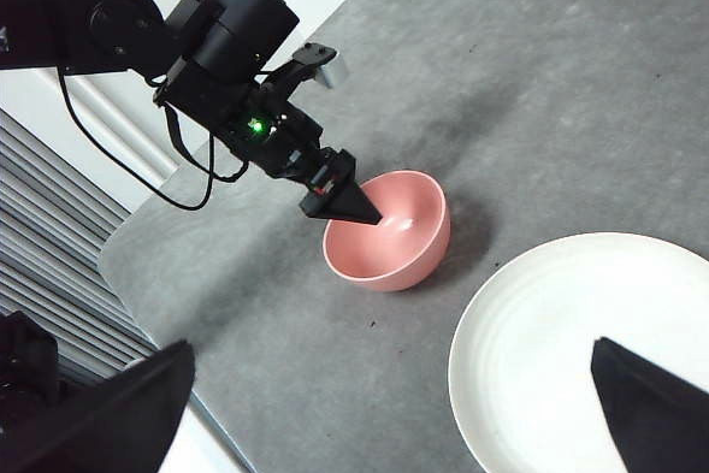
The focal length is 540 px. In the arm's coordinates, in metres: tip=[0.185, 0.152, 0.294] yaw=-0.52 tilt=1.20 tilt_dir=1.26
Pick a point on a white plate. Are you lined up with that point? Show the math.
White plate: pixel (643, 293)
Where the gripper would land, going straight down: below the picture
Error right in the picture ≈ 0.067 m
Error up in the picture ≈ 0.173 m
Picture right, in the arm's axes = (cos(yaw), sin(yaw)) = (cos(-0.52), sin(-0.52)) = (0.868, -0.497)
Picture up, in the arm's axes = (-sin(yaw), cos(yaw)) = (0.497, 0.868)
Move = error right × picture right + error up × picture up = 0.067 × (0.868, -0.497) + 0.173 × (0.497, 0.868) = (0.144, 0.117) m
Goal = tip + move = (0.185, 0.152) + (0.144, 0.117) = (0.329, 0.269) m
Distance to move = √(0.144² + 0.117²) = 0.186 m
Lined up (within 0.02 m)? 0.186 ≥ 0.02, so no
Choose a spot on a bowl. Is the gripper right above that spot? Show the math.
Bowl: pixel (389, 256)
Where the gripper would land, going straight down: below the picture
Error right in the picture ≈ -0.131 m
Error up in the picture ≈ 0.274 m
Picture right, in the arm's axes = (cos(yaw), sin(yaw)) = (cos(-0.52), sin(-0.52)) = (0.868, -0.497)
Picture up, in the arm's axes = (-sin(yaw), cos(yaw)) = (0.497, 0.868)
Move = error right × picture right + error up × picture up = -0.131 × (0.868, -0.497) + 0.274 × (0.497, 0.868) = (0.022, 0.303) m
Goal = tip + move = (0.185, 0.152) + (0.022, 0.303) = (0.207, 0.455) m
Distance to move = √(0.022² + 0.303²) = 0.304 m
Lined up (within 0.02 m)? 0.304 ≥ 0.02, so no
